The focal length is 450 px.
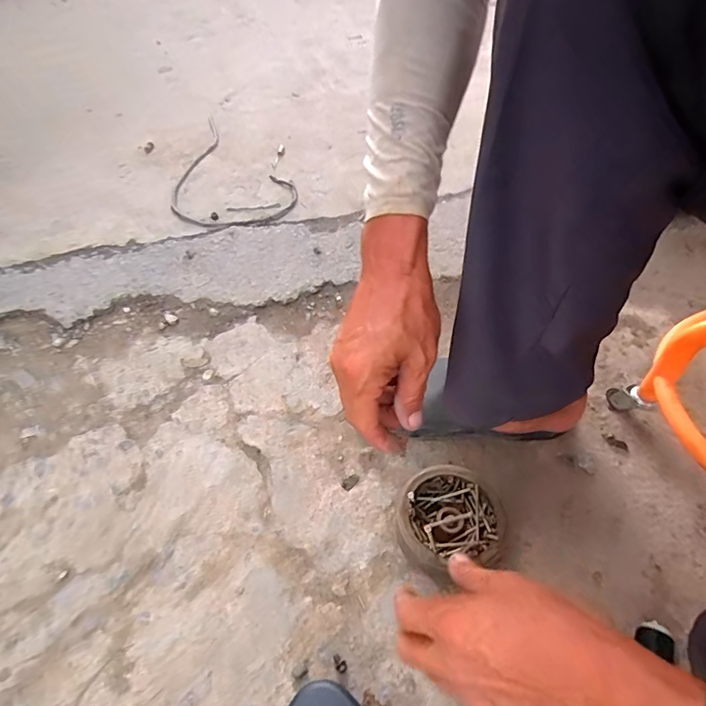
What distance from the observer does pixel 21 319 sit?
0.74 m

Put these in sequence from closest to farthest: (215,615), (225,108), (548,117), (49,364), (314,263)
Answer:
(548,117) → (215,615) → (49,364) → (314,263) → (225,108)

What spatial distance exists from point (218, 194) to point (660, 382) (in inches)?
35.78

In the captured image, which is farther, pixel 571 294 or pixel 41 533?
pixel 41 533

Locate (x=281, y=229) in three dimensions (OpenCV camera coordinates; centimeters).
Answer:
(-14.2, -24.7, 89.7)

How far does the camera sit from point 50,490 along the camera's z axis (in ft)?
1.74

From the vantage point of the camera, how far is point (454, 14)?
0.30 meters

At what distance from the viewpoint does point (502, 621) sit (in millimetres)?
274

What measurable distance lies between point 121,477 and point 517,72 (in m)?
0.56

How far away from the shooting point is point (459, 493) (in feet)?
1.56

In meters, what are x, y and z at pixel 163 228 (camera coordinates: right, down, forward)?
(-0.383, -0.252, 0.906)

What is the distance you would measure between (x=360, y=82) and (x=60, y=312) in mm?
1165

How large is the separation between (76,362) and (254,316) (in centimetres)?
27.5

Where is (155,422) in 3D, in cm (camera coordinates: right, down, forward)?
(-26.7, 9.4, 60.4)

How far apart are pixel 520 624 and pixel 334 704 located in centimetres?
18.9

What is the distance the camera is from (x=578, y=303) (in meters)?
0.35

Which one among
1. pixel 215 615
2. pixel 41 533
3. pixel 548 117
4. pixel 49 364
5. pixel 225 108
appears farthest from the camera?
pixel 225 108

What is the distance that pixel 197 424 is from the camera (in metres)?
0.59

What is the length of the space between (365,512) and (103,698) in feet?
0.93

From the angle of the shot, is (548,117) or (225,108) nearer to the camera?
(548,117)

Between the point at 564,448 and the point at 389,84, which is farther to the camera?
the point at 564,448

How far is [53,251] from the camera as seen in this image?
0.86 meters

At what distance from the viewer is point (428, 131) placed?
31.8 cm
